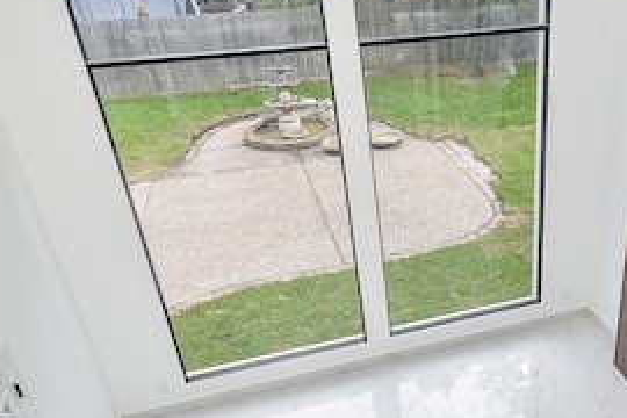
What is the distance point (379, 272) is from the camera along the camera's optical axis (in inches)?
191

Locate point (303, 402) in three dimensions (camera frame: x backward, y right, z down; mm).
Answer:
(-4901, -55, 1416)

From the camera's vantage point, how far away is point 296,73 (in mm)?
4384

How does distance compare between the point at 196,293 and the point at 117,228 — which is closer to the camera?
the point at 117,228

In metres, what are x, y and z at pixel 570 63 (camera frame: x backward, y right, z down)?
(-4.41, 1.76, -1.01)

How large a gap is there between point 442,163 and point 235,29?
2.08 meters

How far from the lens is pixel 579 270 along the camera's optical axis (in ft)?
16.8

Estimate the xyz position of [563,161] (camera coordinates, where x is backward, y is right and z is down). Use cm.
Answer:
(-468, 183, -36)

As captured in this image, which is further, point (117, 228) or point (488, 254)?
point (488, 254)

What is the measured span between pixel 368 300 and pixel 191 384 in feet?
4.54

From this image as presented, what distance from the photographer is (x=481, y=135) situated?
5334 mm

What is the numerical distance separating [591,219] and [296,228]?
236 centimetres

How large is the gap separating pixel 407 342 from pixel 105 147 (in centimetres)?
248

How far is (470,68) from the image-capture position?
459 cm

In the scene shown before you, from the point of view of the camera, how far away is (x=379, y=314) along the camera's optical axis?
16.4ft

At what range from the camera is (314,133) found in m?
4.64

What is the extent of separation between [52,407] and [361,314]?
2.16m

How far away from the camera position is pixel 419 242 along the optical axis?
553 centimetres

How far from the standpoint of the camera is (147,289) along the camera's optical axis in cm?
468

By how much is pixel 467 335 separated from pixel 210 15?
2.95 m

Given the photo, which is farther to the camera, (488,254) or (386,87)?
(488,254)
